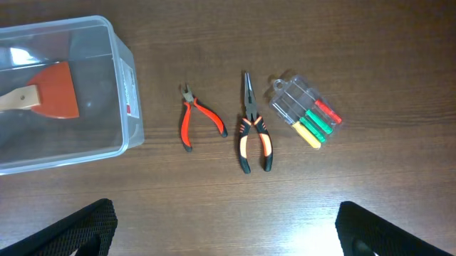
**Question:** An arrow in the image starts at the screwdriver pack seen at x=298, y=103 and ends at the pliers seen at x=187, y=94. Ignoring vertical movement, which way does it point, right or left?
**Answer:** Left

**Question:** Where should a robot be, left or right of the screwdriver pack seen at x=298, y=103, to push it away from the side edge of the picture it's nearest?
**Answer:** Right

